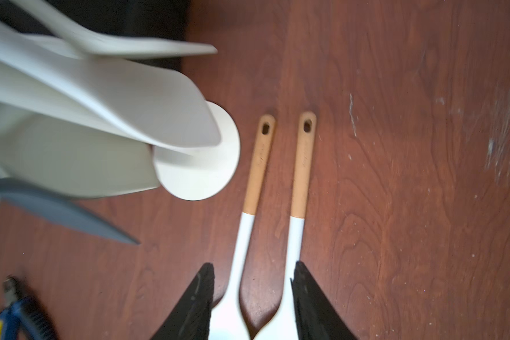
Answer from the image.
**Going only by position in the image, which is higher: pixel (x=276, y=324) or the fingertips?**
The fingertips.

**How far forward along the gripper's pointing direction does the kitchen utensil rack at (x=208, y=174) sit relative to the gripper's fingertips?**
About 18.0 centimetres.

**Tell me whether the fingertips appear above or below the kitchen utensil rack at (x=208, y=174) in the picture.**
Below.

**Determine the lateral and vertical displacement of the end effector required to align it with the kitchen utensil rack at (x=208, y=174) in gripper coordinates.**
Left: 6.7 centimetres, then down: 4.8 centimetres.

